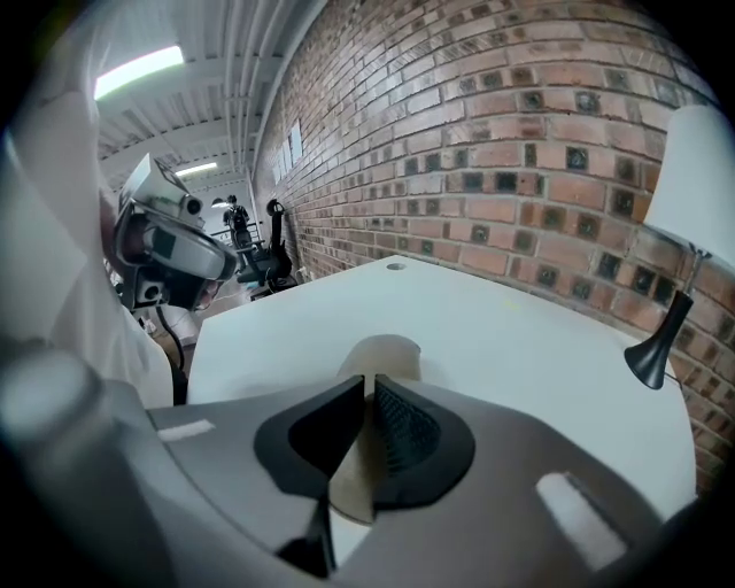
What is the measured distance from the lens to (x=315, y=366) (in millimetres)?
210

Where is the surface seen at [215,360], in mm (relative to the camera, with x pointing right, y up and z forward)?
(-242, -108, 209)

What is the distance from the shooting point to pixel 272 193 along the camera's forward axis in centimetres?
224.4

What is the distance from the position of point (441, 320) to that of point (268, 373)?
0.892 feet

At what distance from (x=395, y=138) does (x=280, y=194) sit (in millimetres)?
1968

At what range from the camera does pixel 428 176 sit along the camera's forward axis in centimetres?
41.3

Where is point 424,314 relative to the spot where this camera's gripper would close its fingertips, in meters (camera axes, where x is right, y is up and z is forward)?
(0.103, 0.014, 0.187)

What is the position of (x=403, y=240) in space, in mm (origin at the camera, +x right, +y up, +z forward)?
(118, 175, 574)

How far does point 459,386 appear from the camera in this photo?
0.555 ft

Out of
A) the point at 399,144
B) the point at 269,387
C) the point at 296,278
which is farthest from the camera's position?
the point at 296,278

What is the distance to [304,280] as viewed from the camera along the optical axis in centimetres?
186.2

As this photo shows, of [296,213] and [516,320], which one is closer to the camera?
[516,320]

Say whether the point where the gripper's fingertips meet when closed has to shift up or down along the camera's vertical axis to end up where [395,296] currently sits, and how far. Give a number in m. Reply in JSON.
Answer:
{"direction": "up", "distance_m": 0.042}

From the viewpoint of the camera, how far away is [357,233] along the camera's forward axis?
788mm

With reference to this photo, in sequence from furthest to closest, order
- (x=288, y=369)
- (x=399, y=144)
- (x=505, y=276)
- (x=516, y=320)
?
(x=399, y=144), (x=505, y=276), (x=516, y=320), (x=288, y=369)

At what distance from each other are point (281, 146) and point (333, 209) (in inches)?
53.07

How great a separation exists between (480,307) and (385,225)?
45.5 cm

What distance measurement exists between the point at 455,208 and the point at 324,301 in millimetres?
392

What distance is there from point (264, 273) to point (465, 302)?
1.898 meters

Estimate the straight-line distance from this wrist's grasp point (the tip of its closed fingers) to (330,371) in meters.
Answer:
0.114

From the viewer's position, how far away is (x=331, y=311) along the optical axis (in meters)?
0.319

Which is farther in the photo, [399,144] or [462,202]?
[399,144]

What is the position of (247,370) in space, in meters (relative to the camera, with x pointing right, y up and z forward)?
(-0.168, -0.109, 0.198)

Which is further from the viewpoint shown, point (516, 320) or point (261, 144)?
point (261, 144)

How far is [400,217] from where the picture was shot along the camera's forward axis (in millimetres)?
551

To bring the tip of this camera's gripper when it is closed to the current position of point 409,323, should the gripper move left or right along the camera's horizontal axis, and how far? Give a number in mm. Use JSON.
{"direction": "right", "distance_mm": 72}

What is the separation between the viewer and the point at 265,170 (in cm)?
241.0
